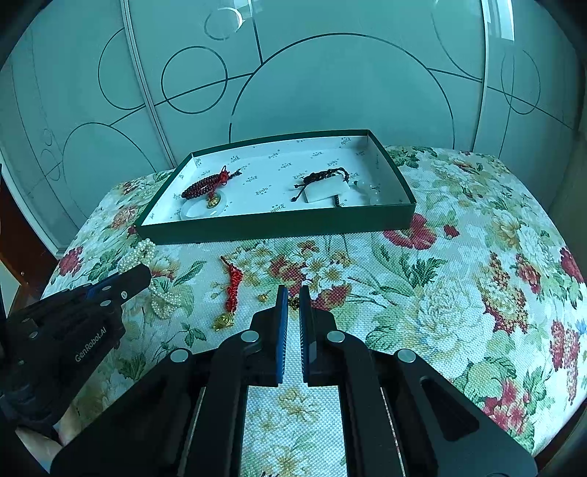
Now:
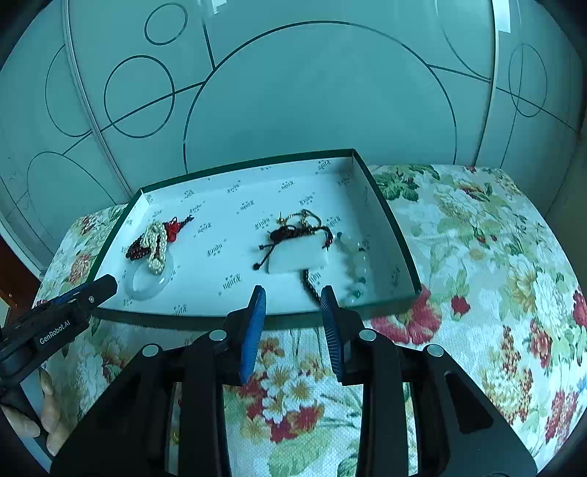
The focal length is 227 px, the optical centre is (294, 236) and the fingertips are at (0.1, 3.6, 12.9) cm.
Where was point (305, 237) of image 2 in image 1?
[330, 177]
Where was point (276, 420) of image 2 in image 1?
[312, 297]
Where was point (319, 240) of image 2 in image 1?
[340, 177]
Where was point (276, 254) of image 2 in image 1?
[309, 189]
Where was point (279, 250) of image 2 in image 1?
[310, 187]
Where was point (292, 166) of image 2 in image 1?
[320, 140]
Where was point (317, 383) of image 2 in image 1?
[345, 269]
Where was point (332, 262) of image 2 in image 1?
[353, 196]
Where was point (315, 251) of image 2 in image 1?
[340, 184]
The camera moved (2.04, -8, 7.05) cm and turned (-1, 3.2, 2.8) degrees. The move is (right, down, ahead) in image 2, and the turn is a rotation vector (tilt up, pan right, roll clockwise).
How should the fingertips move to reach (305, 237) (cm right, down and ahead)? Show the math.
Match in image 1: (330, 177)
Lens distortion: small
With the camera's turn undone = (330, 177) rotated by (1, -3.2, -2.8) degrees = (314, 172)
Shift in y = 172 - 237 = -65 px
Pixels from centre = 172 - 236 = -64 px
Depth = (focal length * move down - pixels from centre * move ahead) / shift = (227 * (-8) - (-64) * 7.05) / (-65) = (-1816 - (-451.2)) / (-65) = -1364.8 / (-65) = 21.0 cm
Right of the camera = (x - centre x) * depth / focal length = (305 - 294) * 21.0 / 227 = 1.0 cm
Down from the camera = (y - centre y) * depth / focal length = (237 - 236) * 21.0 / 227 = 0.1 cm
Offset = (right, down, depth) - fingertips = (1.0, 0.1, 21.0) - (0.1, 3.6, 12.9) = (0.9, -3.5, 8.1) cm
If I closed now, would that point be between the fingertips? no
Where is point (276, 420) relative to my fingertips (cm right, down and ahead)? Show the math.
Match in image 1: (312, 297)
Lens distortion: too large to triangulate
Depth by eye ~ 11.8 cm
Right of the camera ~ -1.2 cm
Down from the camera ~ 12.7 cm
Offset = (right, down, depth) - fingertips = (-1.2, 12.7, 11.8) - (0.1, 3.6, 12.9) = (-1.3, 9.1, -1.1) cm
If I closed now, would that point be between the fingertips? no
